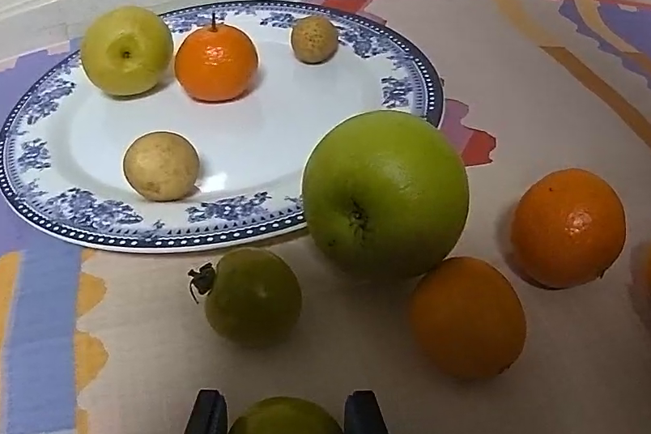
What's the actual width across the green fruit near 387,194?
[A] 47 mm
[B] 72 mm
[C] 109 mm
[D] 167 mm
[A] 47 mm
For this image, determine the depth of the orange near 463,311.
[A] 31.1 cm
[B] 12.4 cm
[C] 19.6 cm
[B] 12.4 cm
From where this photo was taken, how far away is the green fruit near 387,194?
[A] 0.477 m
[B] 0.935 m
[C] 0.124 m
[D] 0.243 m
[C] 0.124 m
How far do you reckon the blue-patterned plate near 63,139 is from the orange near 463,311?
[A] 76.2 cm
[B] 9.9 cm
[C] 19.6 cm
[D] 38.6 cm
[C] 19.6 cm
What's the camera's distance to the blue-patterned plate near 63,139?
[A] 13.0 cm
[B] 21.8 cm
[B] 21.8 cm
